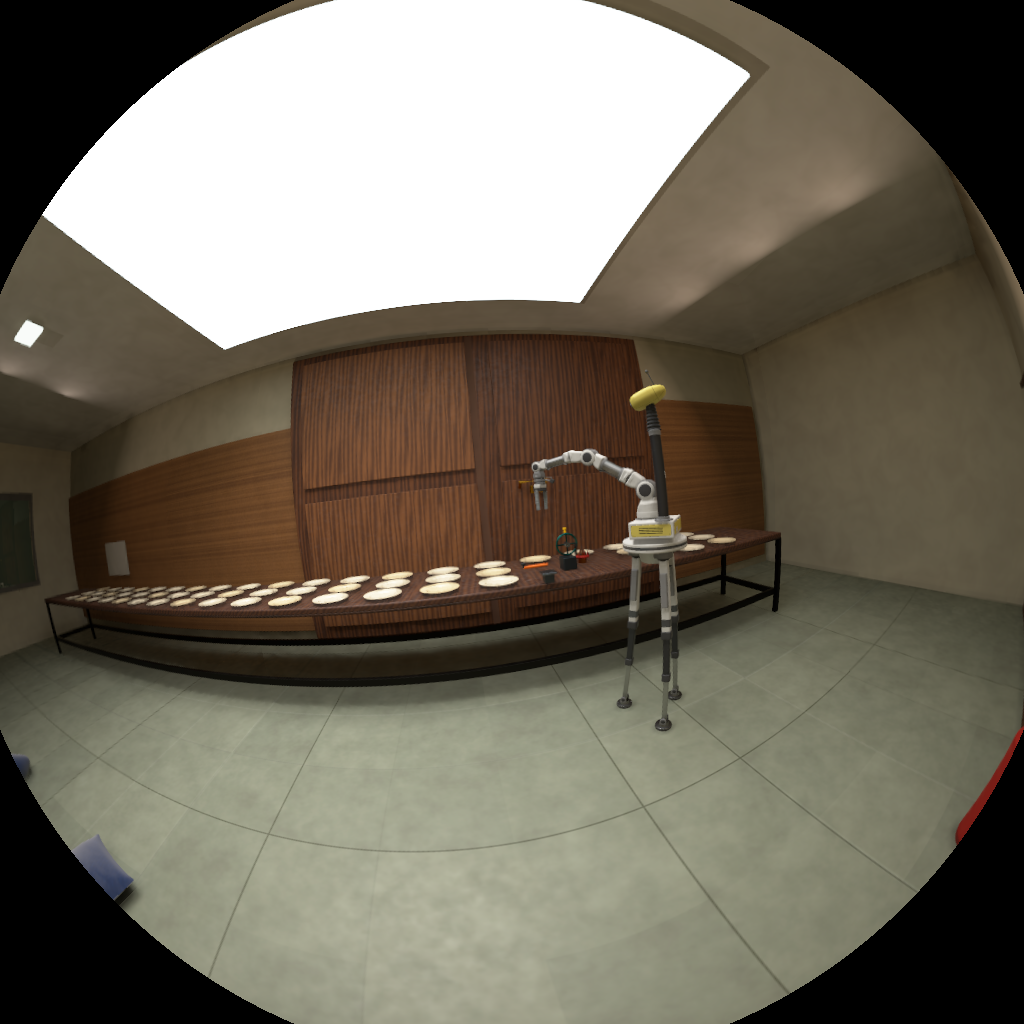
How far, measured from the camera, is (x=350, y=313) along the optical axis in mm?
2393

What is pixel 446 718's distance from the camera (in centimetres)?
181.0

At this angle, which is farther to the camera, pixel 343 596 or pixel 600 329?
pixel 600 329

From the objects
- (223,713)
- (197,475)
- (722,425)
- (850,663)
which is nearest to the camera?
(850,663)

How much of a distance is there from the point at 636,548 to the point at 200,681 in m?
3.736

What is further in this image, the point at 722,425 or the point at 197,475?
the point at 722,425

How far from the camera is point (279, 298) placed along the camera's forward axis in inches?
72.45

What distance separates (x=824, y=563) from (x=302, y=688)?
5.913 metres

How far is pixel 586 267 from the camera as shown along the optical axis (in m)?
2.171

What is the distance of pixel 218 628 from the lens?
2.841 metres

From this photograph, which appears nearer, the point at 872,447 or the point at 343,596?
the point at 343,596

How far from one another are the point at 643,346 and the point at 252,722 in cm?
541.7

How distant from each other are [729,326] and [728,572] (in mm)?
3289

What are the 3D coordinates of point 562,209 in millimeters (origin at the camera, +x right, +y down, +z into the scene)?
(321, -1925, 1504)

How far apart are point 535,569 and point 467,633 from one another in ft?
2.988

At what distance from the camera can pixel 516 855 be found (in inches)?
31.05

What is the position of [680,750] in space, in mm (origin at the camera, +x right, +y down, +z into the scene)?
(842, 1191, 1229)

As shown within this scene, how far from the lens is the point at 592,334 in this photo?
3555 millimetres

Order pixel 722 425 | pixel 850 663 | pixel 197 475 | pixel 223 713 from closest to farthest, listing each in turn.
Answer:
pixel 850 663
pixel 223 713
pixel 197 475
pixel 722 425

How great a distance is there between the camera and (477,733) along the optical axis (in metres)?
1.646

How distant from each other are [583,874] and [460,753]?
3.167ft

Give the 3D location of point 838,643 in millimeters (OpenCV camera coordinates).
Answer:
(2492, 1004, 1543)

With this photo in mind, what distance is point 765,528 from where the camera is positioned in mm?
4078
